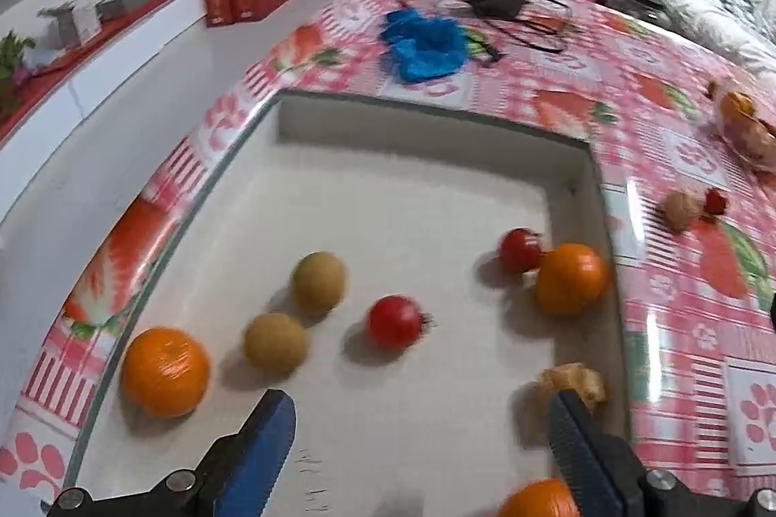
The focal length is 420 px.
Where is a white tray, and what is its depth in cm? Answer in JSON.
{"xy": [409, 451], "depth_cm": 15.8}
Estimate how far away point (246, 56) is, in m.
1.415
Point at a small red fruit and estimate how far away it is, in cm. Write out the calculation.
Location: (518, 250)
Edges: (520, 228), (520, 274)
Span in pixels = 274 - 228 = 46 px
True span ≈ 2.3 cm
Distance from the camera = focal length × true span / span in pixels = 420 × 2.3 / 46 = 21.0 cm
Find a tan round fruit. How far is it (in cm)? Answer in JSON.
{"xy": [273, 344], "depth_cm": 15.9}
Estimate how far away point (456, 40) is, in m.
0.333
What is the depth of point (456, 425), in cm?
16.6
